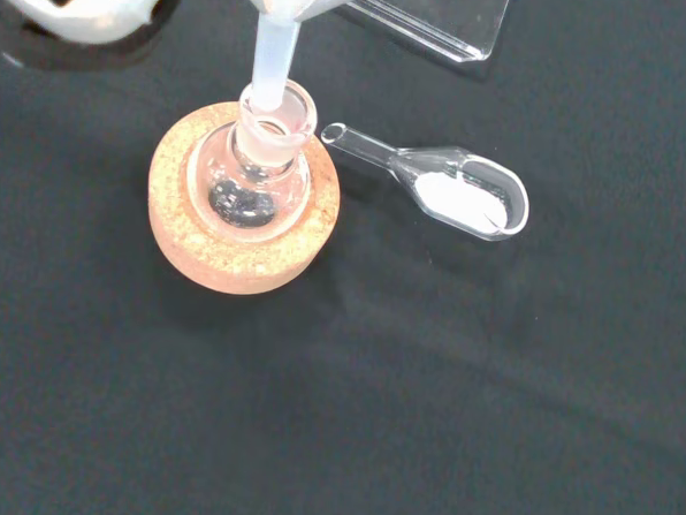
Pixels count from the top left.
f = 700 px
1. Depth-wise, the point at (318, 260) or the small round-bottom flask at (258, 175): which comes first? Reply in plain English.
The closer one is the small round-bottom flask at (258, 175).
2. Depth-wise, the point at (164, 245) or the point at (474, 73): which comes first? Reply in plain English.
The closer one is the point at (164, 245).
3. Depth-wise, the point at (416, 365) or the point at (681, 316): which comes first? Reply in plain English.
The closer one is the point at (416, 365).
